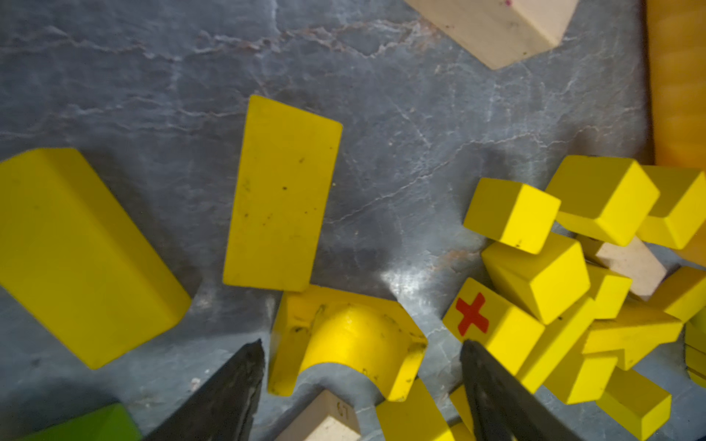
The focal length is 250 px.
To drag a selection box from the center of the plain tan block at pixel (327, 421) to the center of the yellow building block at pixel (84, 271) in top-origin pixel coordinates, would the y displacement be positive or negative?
negative
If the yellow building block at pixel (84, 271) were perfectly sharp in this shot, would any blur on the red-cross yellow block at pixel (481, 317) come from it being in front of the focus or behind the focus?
behind the focus
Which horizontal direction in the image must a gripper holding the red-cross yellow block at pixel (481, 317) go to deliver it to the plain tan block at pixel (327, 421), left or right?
left
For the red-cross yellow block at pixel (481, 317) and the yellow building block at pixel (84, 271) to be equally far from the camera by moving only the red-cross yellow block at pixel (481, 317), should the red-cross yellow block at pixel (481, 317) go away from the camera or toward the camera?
toward the camera
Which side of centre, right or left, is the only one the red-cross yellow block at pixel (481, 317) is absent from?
left
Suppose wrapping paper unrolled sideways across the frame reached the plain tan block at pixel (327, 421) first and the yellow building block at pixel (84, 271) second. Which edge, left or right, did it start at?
right
